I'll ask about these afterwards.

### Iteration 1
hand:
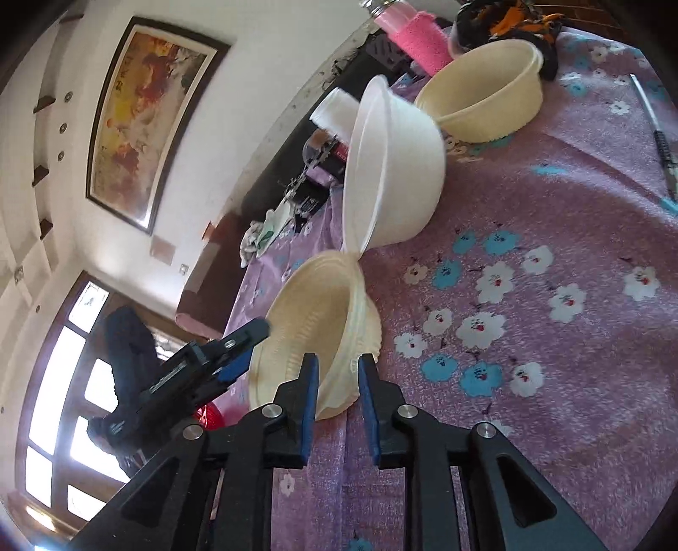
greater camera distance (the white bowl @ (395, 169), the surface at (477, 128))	The surface at (477, 128)
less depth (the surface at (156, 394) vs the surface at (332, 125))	The surface at (156, 394)
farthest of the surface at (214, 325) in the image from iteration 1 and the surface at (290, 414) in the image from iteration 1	The surface at (214, 325) in the image from iteration 1

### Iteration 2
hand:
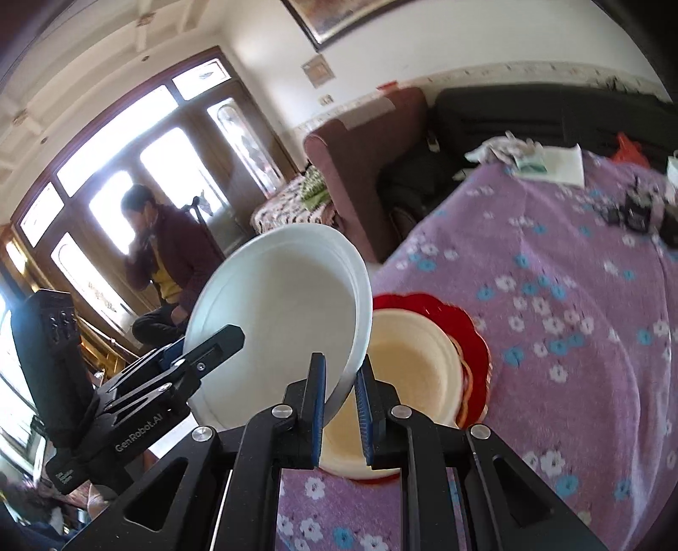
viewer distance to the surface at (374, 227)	148.0 centimeters
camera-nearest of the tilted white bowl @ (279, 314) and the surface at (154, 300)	The tilted white bowl @ (279, 314)
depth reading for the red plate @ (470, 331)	21.5 centimeters
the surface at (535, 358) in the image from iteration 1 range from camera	9.0 centimeters
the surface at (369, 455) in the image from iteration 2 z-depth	6.7 centimeters
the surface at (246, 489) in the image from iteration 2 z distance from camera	4.6 centimeters
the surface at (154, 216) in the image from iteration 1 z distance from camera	193.2 centimeters
